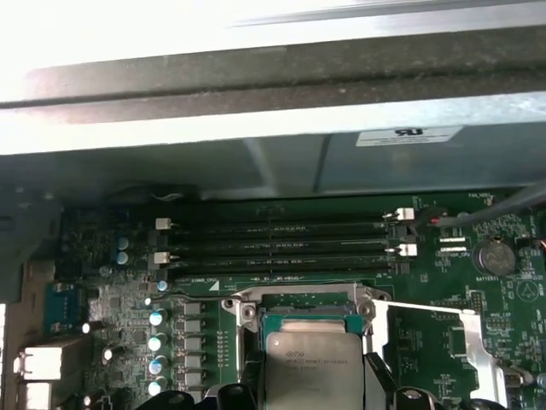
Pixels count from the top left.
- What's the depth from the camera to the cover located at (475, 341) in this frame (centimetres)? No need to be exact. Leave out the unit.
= 15
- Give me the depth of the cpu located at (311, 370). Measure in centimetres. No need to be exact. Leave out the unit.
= 14
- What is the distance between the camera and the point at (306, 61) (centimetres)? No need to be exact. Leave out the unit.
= 7
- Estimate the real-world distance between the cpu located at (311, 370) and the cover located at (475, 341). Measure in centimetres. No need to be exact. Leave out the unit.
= 7
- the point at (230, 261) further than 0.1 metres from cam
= yes
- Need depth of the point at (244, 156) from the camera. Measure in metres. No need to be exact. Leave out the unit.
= 0.14
